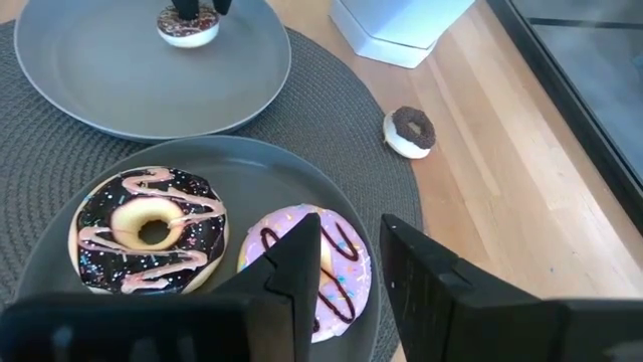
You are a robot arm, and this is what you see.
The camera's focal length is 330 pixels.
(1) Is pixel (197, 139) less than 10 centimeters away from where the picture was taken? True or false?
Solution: False
